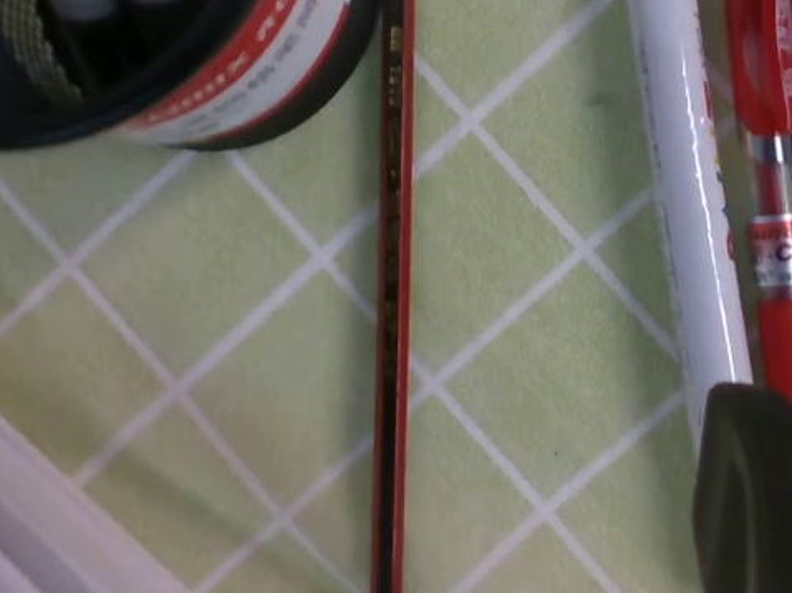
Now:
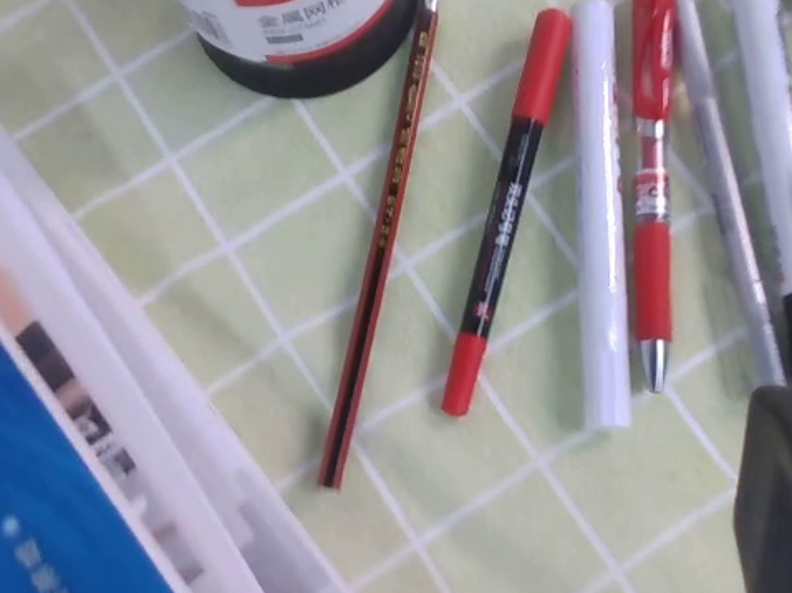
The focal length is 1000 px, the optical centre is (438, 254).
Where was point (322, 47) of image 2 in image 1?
[249, 119]
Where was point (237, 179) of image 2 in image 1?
[169, 286]
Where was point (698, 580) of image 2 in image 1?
out of view
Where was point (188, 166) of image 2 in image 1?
[95, 272]
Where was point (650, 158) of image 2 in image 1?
[772, 197]
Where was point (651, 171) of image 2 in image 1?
[777, 219]
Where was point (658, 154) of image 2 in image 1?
[783, 189]
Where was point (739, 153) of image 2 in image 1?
out of view
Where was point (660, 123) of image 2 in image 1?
[782, 138]
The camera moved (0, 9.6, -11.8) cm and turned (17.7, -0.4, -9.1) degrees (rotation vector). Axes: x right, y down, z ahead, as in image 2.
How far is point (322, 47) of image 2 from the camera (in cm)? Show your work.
Same point in image 1: (249, 119)
Lens distortion: small
Corrected for the turn = (249, 119) rotated by (-17.7, 0.4, 9.1) degrees = (255, 401)
Shift in y = 401 - 47 = 354 px
Pixels from centre = 401 - 254 = 147 px
Depth = (focal length * move down - pixels from centre * move ahead) / shift = (1000 * 9.6 - 147 * (-11.8)) / 354 = (9600 - (-1734.6)) / 354 = 11334.6 / 354 = 32.0 cm
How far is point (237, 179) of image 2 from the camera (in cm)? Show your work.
Same point in image 1: (169, 286)
Lens distortion: small
Corrected for the turn = (169, 286) rotated by (-17.7, 0.4, 9.1) degrees = (135, 561)
Shift in y = 561 - 179 = 382 px
Pixels from centre = 561 - 254 = 307 px
Depth = (focal length * move down - pixels from centre * move ahead) / shift = (1000 * 9.6 - 307 * (-11.8)) / 382 = (9600 - (-3622.6)) / 382 = 13222.6 / 382 = 34.6 cm
